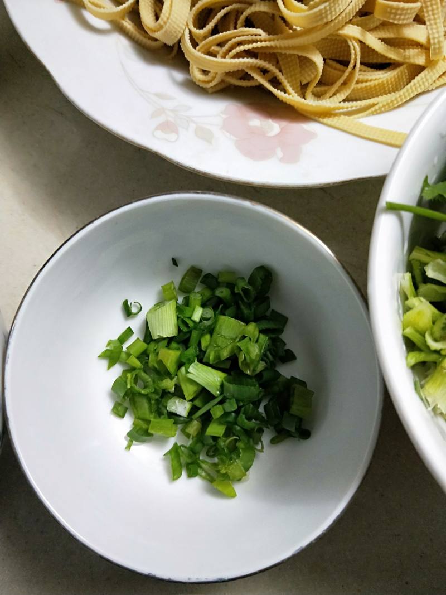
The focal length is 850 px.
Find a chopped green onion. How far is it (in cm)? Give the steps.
Location: (163, 319)
Endpoints: (159, 338), (166, 301)
Size in pixels = sqrt((166 - 159)**2 + (338 - 301)**2) = 38 px
True size ~ 1.1 cm
Distance from the camera = focal length * true size / size in pixels = 850 * 1.1 / 38 = 24.6 cm
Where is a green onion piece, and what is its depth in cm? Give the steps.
Location: (223, 339)
Endpoints: (211, 363), (234, 318)
Size in pixels = sqrt((234 - 211)**2 + (363 - 318)**2) = 51 px
True size ~ 1.6 cm
Distance from the camera = focal length * true size / size in pixels = 850 * 1.6 / 51 = 26.7 cm
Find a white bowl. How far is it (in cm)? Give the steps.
Location: (139, 476)
Endpoints: (121, 208), (252, 571)
Size in pixels = sqrt((252 - 121)**2 + (571 - 208)**2) = 386 px
True size ~ 11.7 cm
Distance from the camera = focal length * true size / size in pixels = 850 * 11.7 / 386 = 25.8 cm
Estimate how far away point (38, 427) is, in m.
0.253
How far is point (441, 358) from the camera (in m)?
0.209
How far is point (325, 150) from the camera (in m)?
0.245
